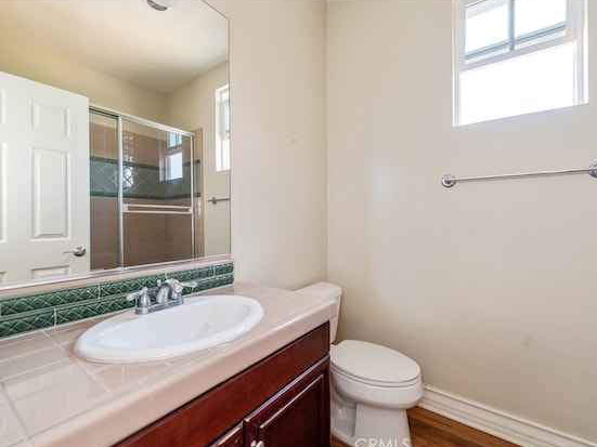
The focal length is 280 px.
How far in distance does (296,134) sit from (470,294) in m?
1.33

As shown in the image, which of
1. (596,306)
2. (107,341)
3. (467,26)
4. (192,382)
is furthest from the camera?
(467,26)

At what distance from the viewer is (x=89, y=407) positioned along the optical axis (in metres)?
0.46

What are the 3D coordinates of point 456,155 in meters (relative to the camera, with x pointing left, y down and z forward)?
(-0.85, -0.37, 1.46)

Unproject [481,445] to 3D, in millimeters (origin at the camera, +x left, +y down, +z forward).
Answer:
(-884, 1069, 1294)

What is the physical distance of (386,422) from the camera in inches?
49.8

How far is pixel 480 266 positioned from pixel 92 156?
1.73 m

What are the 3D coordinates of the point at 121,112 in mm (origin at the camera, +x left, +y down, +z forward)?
(619, -393, 1017)

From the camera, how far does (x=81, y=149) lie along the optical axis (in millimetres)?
908

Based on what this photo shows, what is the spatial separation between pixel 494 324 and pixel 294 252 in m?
1.12

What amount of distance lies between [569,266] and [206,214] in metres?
1.65

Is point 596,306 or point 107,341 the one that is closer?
point 107,341

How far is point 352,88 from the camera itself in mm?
1833

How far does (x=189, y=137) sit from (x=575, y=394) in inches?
80.9

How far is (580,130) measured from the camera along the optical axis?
1.16 meters

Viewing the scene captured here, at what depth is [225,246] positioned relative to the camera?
1310 mm

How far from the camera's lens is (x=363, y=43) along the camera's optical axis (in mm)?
1771

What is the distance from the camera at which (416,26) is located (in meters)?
1.57

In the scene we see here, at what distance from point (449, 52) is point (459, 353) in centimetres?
164

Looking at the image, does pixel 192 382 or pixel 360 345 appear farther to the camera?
pixel 360 345

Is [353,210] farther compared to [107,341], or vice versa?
[353,210]

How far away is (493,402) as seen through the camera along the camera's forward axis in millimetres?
1380

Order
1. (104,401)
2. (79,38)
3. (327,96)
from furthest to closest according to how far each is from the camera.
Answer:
(327,96) → (79,38) → (104,401)
